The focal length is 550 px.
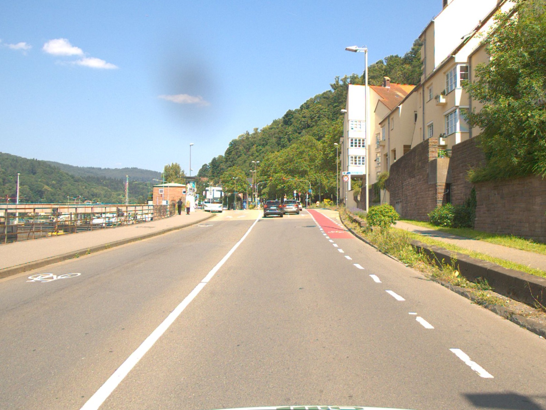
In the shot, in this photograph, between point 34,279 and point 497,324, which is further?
point 34,279

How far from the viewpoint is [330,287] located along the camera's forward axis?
10.2 meters

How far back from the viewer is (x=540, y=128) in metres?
16.2

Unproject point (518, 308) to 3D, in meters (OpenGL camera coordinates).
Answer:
(3.46, -1.39, -7.67)

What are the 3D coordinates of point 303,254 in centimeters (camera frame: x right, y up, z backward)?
(89, -137, -1599)

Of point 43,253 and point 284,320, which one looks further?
point 43,253

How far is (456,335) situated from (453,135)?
30870 mm

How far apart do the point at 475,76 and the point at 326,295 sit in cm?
1014

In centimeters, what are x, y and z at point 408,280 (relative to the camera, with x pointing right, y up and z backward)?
(275, -145, -1108)

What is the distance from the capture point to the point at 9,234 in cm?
1764

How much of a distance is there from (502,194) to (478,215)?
8.09 ft

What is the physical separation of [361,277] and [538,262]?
3876 mm

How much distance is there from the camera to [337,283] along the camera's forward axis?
34.7 feet

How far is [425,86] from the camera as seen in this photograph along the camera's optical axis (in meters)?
42.1

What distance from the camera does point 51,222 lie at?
2101 centimetres

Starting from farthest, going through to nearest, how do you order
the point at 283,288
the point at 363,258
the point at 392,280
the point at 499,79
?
1. the point at 499,79
2. the point at 363,258
3. the point at 392,280
4. the point at 283,288

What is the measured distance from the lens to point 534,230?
16.8 m

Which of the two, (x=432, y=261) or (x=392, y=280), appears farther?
(x=432, y=261)

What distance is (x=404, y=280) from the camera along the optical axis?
36.5 feet

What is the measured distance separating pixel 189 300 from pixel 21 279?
16.0 ft

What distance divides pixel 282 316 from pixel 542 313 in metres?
3.53

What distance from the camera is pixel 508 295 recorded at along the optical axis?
878 centimetres

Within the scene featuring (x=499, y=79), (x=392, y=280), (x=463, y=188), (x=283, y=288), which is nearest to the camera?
(x=283, y=288)
